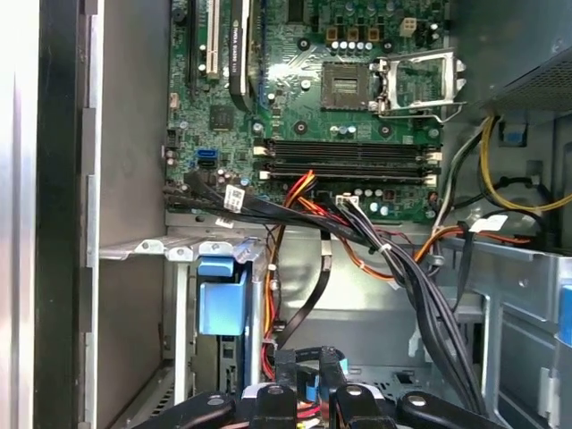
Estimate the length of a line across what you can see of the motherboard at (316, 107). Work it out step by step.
Physical span ≈ 23.3 cm
Endpoints: (168, 101), (434, 112)
Span in the image = √((434 − 168)² + (112 − 101)²) = 266 px
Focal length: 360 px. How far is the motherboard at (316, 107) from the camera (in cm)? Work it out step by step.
Distance from the camera = focal length × physical span / span in the image = 360 × 23.3 / 266 = 31.5 cm
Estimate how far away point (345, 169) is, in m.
0.309
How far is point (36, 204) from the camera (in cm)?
16.3
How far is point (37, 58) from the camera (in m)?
0.162
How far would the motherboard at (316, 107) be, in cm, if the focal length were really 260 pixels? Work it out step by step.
Distance from the camera = focal length × physical span / span in the image = 260 × 23.3 / 266 = 22.8 cm
